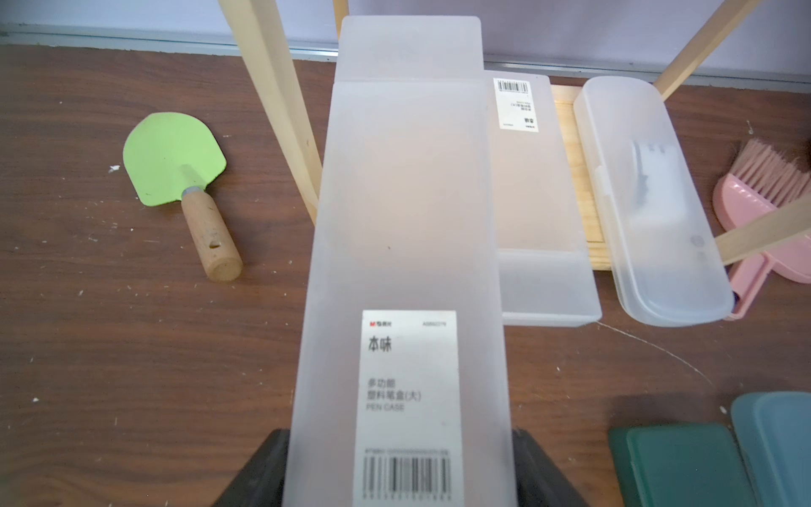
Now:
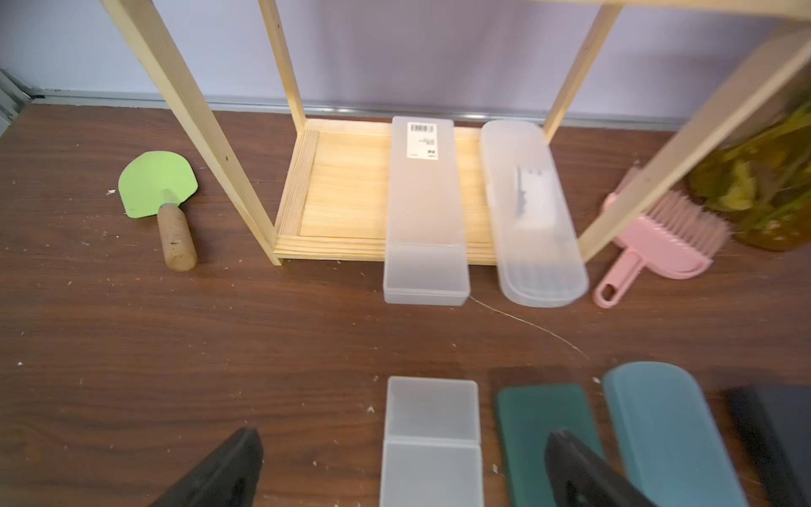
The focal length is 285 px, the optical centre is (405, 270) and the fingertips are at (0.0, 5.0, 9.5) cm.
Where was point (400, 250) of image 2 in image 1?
[510, 259]
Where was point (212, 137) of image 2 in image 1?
[295, 113]
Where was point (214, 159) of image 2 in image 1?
[295, 143]
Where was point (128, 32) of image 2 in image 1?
out of view
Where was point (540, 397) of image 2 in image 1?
[678, 443]
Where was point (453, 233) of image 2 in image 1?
[571, 236]
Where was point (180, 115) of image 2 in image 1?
[264, 82]
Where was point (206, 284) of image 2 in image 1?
[253, 293]
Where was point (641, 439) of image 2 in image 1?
out of view
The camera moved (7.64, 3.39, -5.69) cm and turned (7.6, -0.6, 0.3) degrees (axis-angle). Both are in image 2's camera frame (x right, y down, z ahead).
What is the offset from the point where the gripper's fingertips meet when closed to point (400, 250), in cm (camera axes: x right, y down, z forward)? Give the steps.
Match in image 1: (510, 259)
Lens distortion: small
Without the rotation = (510, 259) rotated by (-7.6, 0.6, -0.3) degrees = (514, 296)
Disparity in x = 514 − 400 = 114 px
Pixels from centre = 514 − 405 = 109 px
Depth = (focal length × move right − pixels from centre × move ahead) ÷ disparity = (285 × 7.64 − 109 × (-5.69)) ÷ 114 = (2177.4 − (-620.21)) ÷ 114 = 2797.61 ÷ 114 = 24.5 cm
Right of the camera = (x − centre x) × depth ÷ focal length = (400 − 405) × 24.5 ÷ 285 = -0.4 cm
Down from the camera = (y − centre y) × depth ÷ focal length = (250 − 270) × 24.5 ÷ 285 = -1.7 cm
Offset = (right, down, depth) − fingertips = (-0.4, -1.7, 24.5) − (0.0, 5.0, 9.5) = (-0.4, -6.7, 15.0) cm
Between the fingers? no
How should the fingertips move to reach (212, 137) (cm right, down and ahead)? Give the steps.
Match in image 1: (295, 113)
Lens distortion: small
Without the rotation = (295, 113) rotated by (-7.6, 0.6, -0.3) degrees = (304, 160)
Disparity in x = 304 − 212 = 92 px
Pixels from centre = 304 − 405 = -101 px
Depth = (focal length × move right − pixels from centre × move ahead) ÷ disparity = (285 × 7.64 − (-101) × (-5.69)) ÷ 92 = (2177.4 − 574.69) ÷ 92 = 1602.71 ÷ 92 = 17.4 cm
Right of the camera ≈ -11.8 cm
Down from the camera ≈ -7.6 cm
Offset = (right, down, depth) − fingertips = (-11.8, -7.6, 17.4) − (0.0, 5.0, 9.5) = (-11.8, -12.6, 7.9) cm
Between the fingers? no
